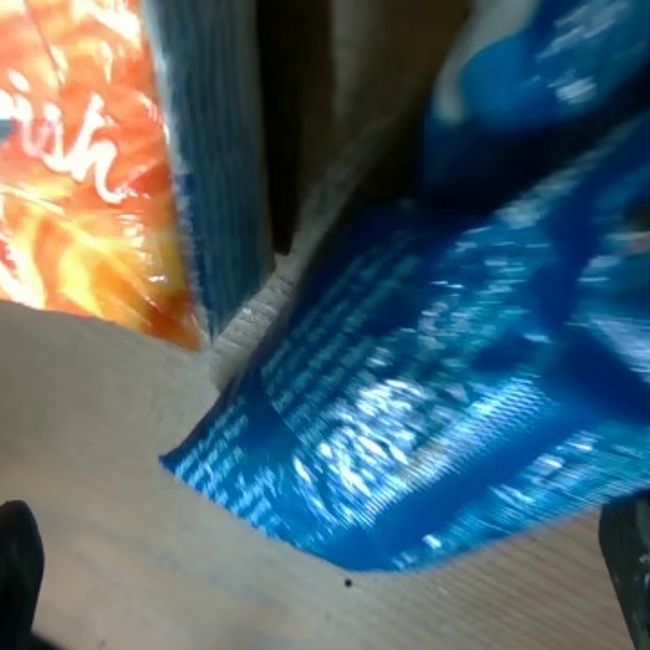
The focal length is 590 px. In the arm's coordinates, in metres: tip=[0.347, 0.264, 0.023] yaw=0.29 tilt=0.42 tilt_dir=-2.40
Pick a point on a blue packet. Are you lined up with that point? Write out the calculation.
Blue packet: at (528, 354)
Going straight down, the gripper lands at: (363, 409)
Gap right in the picture ≈ 0.026 m
Gap up in the picture ≈ 0.045 m
Picture right, in the arm's axes = (cos(yaw), sin(yaw)) = (cos(0.29), sin(0.29)) = (0.958, 0.286)
Picture up, in the arm's axes = (-sin(yaw), cos(yaw)) = (-0.286, 0.958)
Move = gap right · picture right + gap up · picture up = 0.026 · (0.958, 0.286) + 0.045 · (-0.286, 0.958) = (0.012, 0.051) m
Target = tip + move = (0.347, 0.264) + (0.012, 0.051) = (0.359, 0.315) m
Length of the move = √(0.012² + 0.051²) = 0.052 m
Lined up (within 0.02 m)? 0.052 ≥ 0.02, so no
